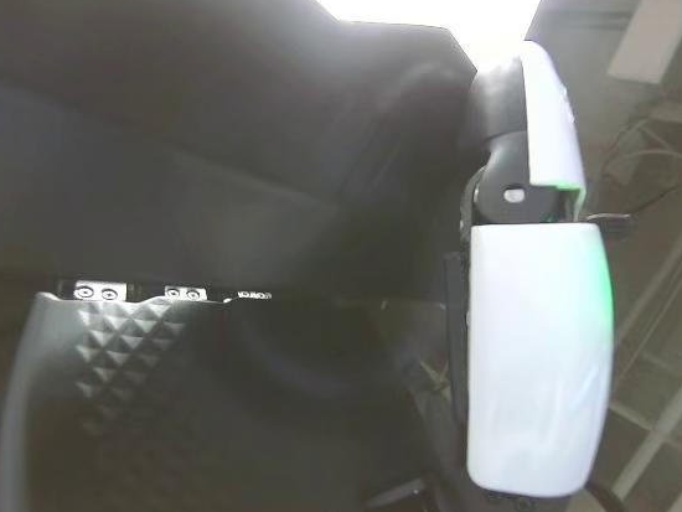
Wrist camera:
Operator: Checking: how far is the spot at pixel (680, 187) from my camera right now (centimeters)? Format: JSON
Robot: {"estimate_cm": 173.6}
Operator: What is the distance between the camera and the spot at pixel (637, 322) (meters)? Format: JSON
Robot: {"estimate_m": 1.925}
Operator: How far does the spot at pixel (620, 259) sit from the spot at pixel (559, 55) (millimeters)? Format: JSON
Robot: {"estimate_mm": 944}
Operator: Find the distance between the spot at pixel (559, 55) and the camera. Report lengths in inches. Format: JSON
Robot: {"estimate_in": 71.3}
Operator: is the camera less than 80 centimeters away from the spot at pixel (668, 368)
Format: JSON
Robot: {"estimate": false}
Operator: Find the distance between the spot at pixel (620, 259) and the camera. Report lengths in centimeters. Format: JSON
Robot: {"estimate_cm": 188.7}
